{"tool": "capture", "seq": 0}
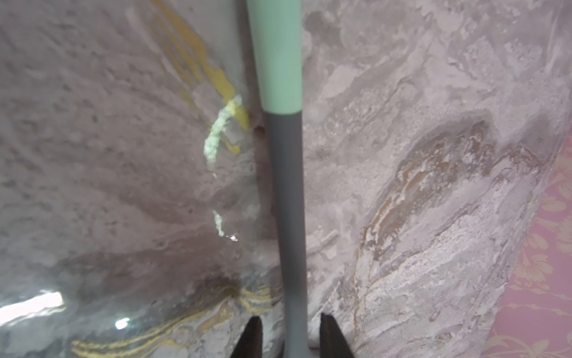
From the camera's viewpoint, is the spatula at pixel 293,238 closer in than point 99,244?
no
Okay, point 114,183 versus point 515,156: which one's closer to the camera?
point 114,183
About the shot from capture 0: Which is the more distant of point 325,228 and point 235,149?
point 325,228
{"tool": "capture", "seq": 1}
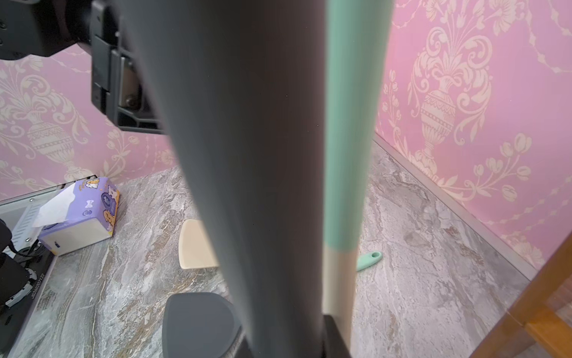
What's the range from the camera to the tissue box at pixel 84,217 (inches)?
18.5 in
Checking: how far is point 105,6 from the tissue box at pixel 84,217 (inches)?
17.5 in
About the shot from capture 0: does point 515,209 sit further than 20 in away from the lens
no
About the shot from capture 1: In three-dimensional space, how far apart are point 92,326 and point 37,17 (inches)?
14.9 in
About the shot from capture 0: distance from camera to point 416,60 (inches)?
4.4 in
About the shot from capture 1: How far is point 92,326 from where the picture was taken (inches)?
14.9 in
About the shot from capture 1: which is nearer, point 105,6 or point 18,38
point 105,6
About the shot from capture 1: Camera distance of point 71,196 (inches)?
19.8 in
